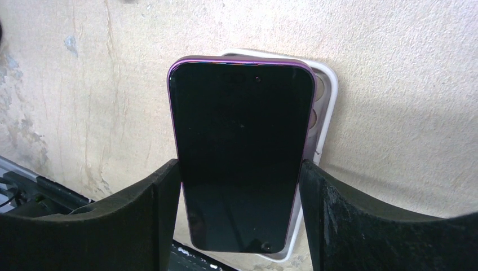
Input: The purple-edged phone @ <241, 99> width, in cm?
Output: A grasp on the purple-edged phone @ <241, 99> requires a jaw opening of about 6.8 cm.
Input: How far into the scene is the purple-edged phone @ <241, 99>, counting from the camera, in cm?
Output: Looking through the camera, the purple-edged phone @ <241, 99> is about 11.8 cm away.
